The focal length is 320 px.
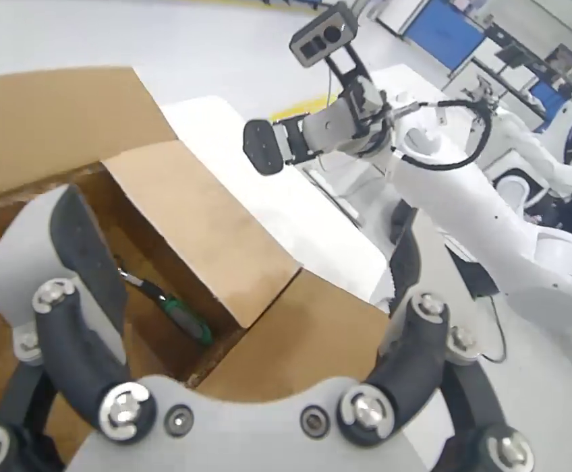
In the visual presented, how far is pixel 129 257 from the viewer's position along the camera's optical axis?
1.441 feet

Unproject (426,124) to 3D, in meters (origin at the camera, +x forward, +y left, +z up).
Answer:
(0.413, -0.178, 0.141)

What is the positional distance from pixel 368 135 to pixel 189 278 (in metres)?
0.28

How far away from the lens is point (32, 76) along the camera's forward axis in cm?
28.4

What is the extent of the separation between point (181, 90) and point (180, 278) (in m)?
1.72

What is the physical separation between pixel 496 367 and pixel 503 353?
0.481 ft

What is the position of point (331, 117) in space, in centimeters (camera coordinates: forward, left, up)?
(30.9, -4.5, 11.5)

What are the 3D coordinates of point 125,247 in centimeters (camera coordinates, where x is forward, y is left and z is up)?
(44.2, 22.9, -1.9)

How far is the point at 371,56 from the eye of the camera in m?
4.60

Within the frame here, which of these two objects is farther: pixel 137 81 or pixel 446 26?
pixel 446 26

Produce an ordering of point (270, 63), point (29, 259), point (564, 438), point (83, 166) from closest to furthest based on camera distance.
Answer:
point (29, 259) → point (83, 166) → point (564, 438) → point (270, 63)

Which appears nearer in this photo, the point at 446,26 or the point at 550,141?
the point at 550,141

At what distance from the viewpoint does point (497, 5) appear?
6.45 m

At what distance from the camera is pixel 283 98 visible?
242.0 cm

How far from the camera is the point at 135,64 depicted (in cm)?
168.7

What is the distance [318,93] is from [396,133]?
8.909ft

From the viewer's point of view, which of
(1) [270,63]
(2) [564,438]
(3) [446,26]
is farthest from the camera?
(3) [446,26]

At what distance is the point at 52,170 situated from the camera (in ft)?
0.91

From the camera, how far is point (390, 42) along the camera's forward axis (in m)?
5.95

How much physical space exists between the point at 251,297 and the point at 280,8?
14.560ft

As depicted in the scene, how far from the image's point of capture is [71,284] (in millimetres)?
74

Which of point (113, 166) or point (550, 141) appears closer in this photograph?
point (113, 166)

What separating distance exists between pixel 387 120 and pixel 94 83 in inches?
13.34
